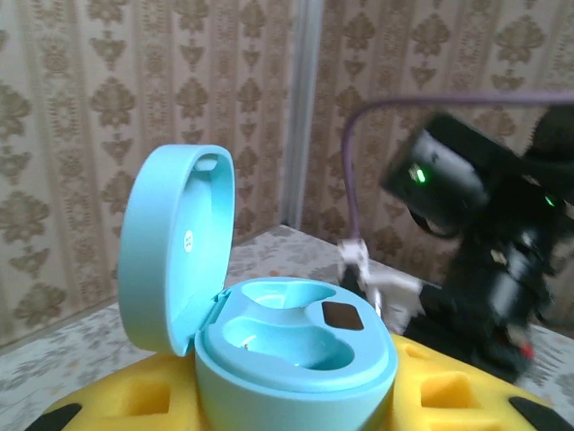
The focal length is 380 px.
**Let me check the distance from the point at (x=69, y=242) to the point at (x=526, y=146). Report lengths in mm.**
733

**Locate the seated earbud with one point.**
No seated earbud in view

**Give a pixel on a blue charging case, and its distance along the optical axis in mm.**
(x=302, y=370), 60 millimetres

